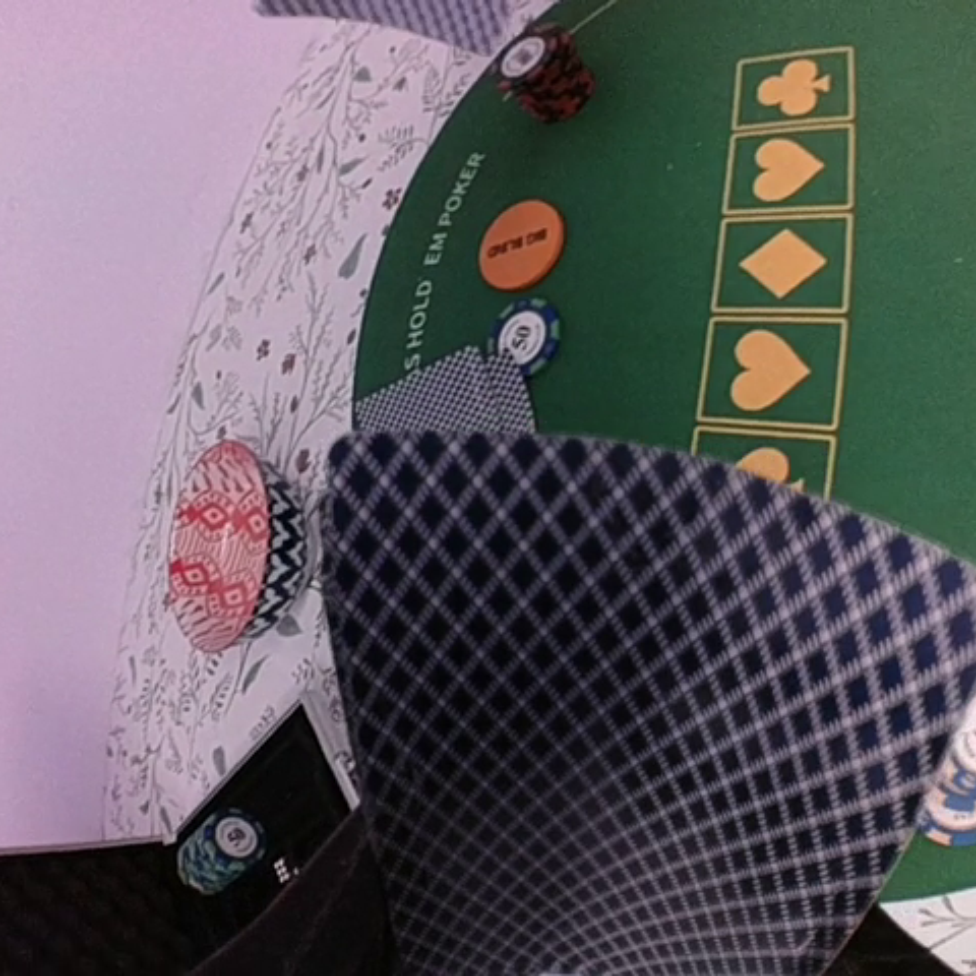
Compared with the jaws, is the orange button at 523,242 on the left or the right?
Left
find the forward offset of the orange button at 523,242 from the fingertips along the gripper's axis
0.279m
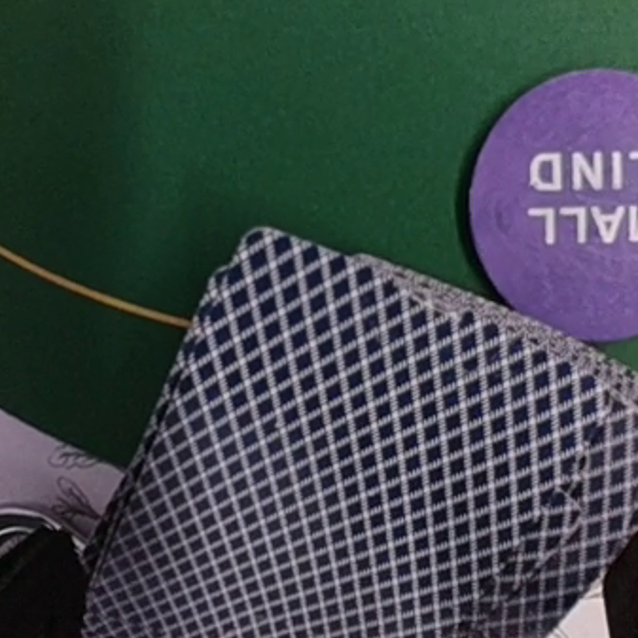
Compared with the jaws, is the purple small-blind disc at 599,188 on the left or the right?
Right
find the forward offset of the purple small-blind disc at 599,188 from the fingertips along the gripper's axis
0.034m
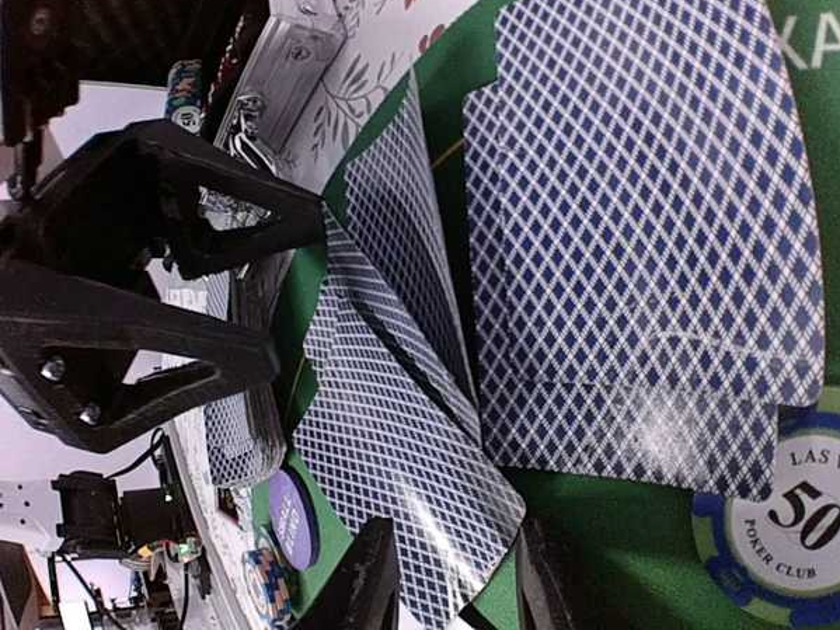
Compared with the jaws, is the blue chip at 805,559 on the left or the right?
Right
